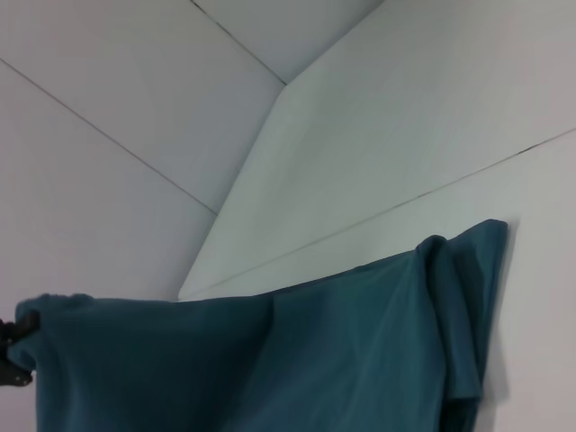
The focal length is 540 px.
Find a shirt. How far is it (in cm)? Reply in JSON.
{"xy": [343, 351], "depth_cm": 46.2}
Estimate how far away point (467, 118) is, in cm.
54.7
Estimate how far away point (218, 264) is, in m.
0.91
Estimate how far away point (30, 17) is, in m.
0.98
